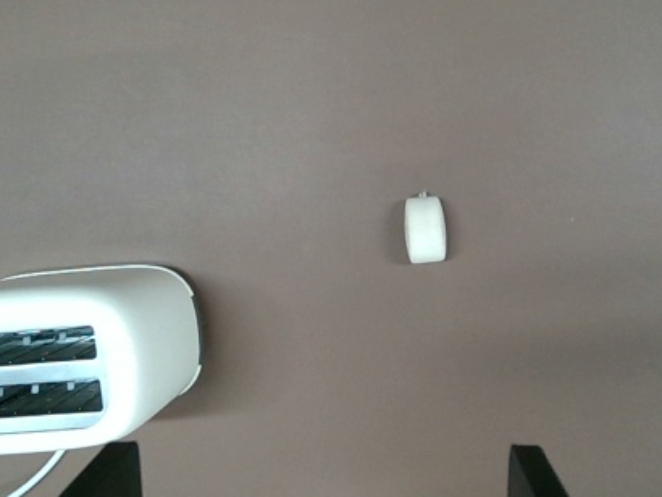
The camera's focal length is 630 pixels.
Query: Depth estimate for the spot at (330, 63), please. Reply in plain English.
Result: The spot at (330, 63) is at a depth of 60.8 cm.
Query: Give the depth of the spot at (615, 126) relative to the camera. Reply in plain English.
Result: The spot at (615, 126) is at a depth of 58.7 cm.
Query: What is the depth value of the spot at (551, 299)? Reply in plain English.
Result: The range from the camera to the spot at (551, 299) is 60.4 cm.
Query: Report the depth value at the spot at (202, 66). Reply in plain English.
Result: As far as I can tell, the spot at (202, 66) is 62.0 cm from the camera.
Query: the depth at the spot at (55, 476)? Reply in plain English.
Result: The distance between the camera and the spot at (55, 476) comes out to 66.7 cm.
